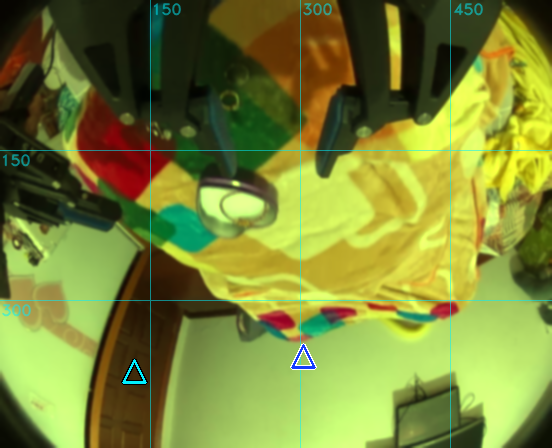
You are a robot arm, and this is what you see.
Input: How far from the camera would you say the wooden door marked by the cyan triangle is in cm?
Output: Roughly 114.9 cm.
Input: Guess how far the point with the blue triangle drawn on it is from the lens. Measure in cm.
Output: Roughly 124.9 cm.
